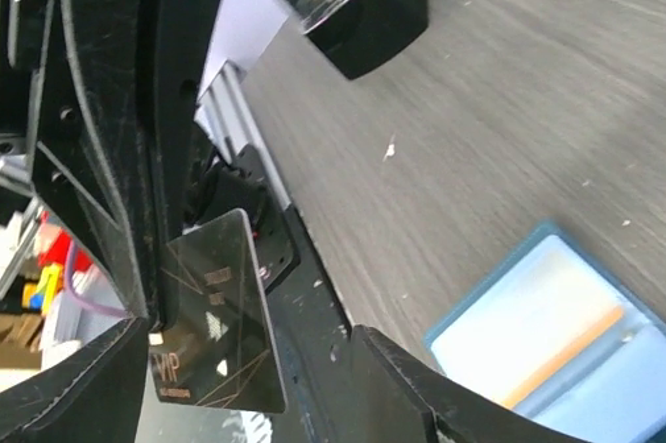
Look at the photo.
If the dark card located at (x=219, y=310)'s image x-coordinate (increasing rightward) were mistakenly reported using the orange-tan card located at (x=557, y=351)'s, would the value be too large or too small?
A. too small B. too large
B
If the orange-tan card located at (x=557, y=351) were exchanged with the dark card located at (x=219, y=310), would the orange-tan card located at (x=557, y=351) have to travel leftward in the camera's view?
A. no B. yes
B
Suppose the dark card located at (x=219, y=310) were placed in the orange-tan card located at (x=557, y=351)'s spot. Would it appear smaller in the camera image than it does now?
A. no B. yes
B
